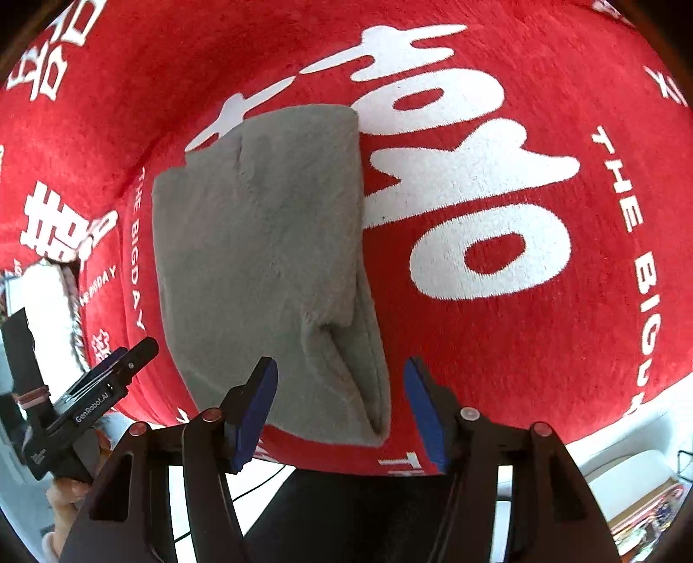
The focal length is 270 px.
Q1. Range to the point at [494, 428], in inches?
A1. About 2.6 inches from the camera.

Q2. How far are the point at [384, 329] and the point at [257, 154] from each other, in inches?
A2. ~6.0 inches

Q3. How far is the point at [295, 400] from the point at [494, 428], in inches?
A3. Looks like 4.8 inches.

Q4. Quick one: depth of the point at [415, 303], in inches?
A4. That's 6.6 inches.

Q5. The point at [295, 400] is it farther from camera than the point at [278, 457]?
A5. no

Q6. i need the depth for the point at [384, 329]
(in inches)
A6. 7.0 inches from the camera.

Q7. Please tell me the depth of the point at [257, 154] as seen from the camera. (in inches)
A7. Roughly 6.5 inches.

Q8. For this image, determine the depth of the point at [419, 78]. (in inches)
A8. 6.2 inches, roughly.

